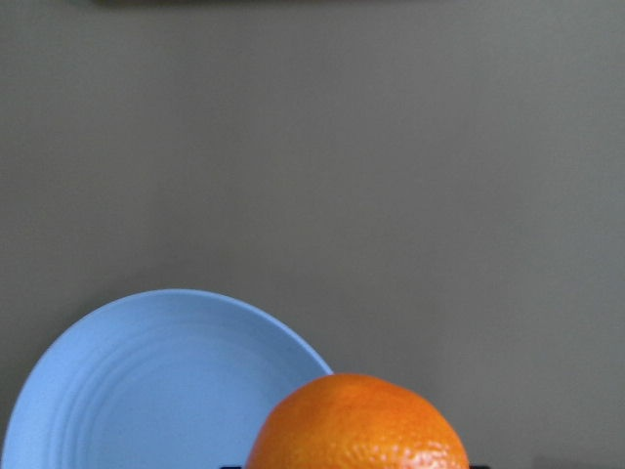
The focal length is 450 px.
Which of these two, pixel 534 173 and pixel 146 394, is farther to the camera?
pixel 146 394

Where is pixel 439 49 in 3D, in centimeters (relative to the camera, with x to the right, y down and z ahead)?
(7.7, -11.2, 27.6)

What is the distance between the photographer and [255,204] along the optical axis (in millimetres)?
289

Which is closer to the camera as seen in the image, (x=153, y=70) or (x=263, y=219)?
(x=263, y=219)

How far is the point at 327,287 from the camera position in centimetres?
27.6

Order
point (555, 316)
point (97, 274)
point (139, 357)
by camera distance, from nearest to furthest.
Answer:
point (555, 316), point (139, 357), point (97, 274)

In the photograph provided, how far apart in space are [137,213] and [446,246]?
0.661 feet

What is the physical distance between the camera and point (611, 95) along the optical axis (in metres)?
0.25

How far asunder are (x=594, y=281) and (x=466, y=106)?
12.3 cm

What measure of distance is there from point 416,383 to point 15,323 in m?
0.27

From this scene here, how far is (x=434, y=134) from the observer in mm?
272

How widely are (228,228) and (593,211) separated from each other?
0.21m

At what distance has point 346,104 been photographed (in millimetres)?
284

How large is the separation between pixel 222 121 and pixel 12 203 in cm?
16.5

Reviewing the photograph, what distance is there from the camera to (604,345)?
0.806 feet

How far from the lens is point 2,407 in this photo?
0.31 meters

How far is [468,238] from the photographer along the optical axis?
264 millimetres

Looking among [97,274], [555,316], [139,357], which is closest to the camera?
[555,316]

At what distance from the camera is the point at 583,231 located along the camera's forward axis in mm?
252

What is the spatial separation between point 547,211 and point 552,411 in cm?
11.1

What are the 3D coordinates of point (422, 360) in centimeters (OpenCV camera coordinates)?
(6.3, 7.4, 26.2)

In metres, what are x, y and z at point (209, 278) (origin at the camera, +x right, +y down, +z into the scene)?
(-0.067, 0.030, 0.290)
